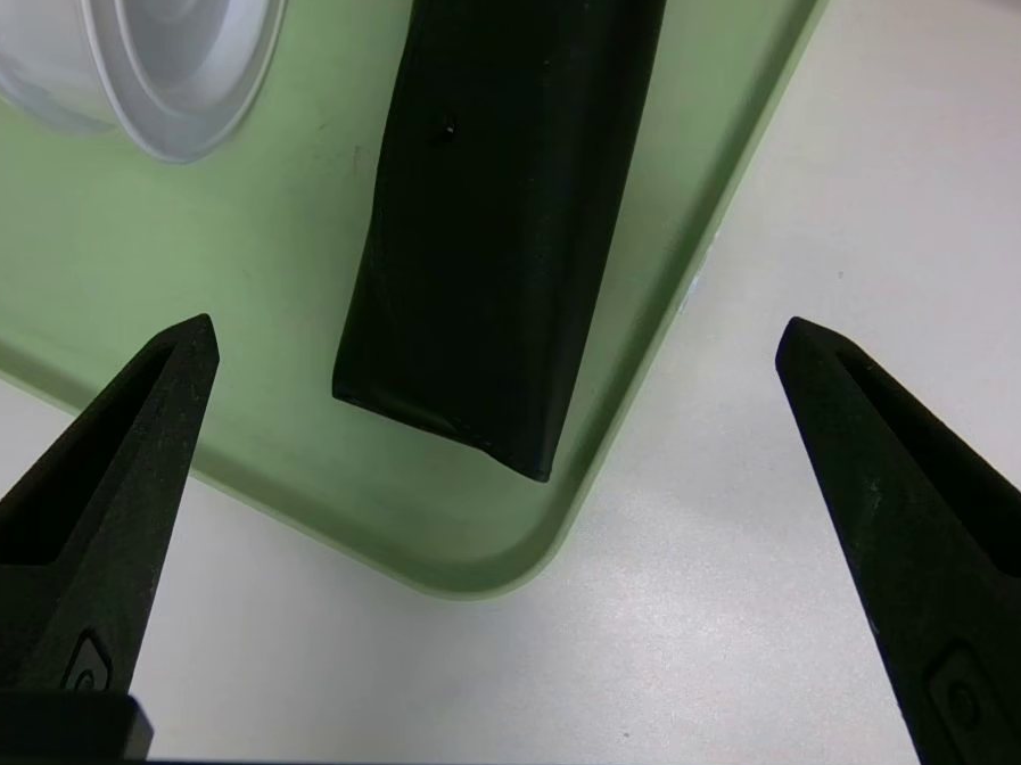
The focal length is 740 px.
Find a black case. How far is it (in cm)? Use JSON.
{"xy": [533, 30], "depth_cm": 18.7}
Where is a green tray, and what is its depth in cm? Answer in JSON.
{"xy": [32, 243], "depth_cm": 25.1}
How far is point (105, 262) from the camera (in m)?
0.248
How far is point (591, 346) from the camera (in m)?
0.228
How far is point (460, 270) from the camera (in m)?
0.195
